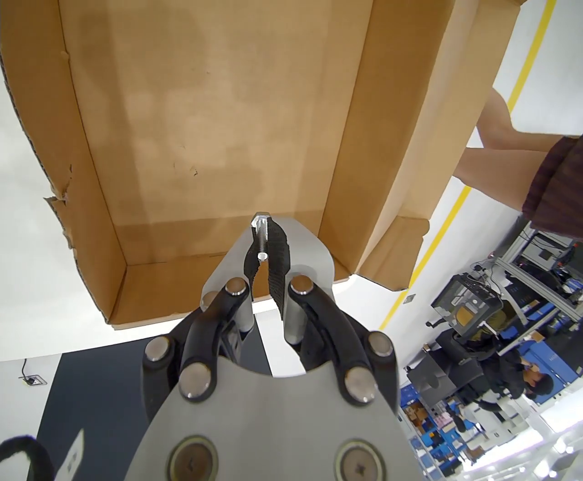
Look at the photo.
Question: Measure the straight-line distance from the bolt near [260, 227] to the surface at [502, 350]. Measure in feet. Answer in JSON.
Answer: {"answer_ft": 10.1}

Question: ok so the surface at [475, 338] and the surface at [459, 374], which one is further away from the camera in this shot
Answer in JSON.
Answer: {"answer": "surface at [459, 374]"}

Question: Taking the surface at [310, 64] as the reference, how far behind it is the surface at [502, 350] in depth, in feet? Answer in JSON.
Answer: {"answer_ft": 5.8}

